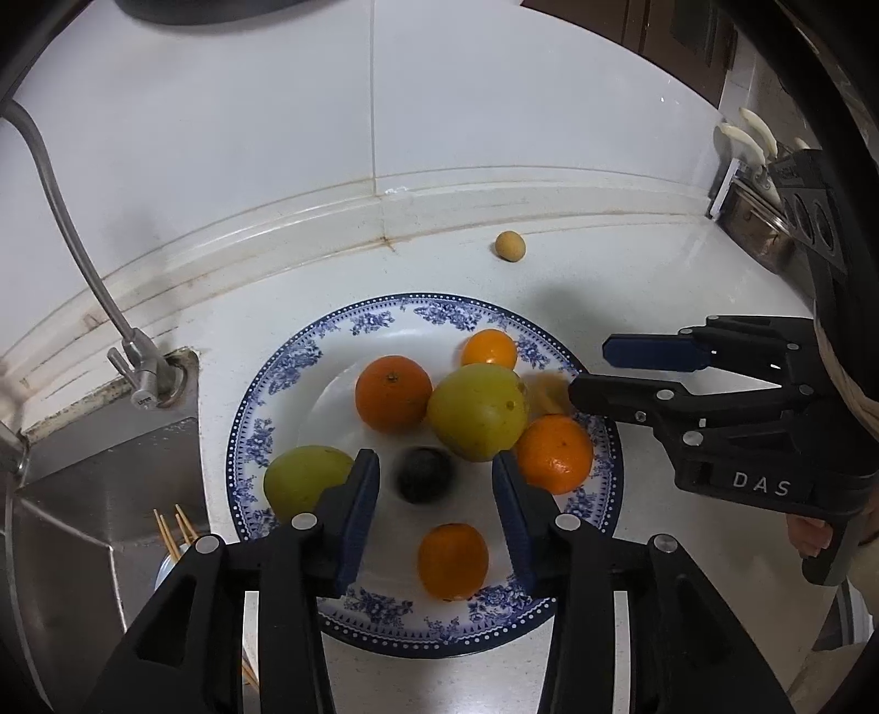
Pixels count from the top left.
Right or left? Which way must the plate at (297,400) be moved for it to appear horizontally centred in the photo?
right
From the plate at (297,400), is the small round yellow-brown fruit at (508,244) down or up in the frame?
up
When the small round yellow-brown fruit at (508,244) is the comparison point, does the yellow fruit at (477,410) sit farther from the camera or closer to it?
closer
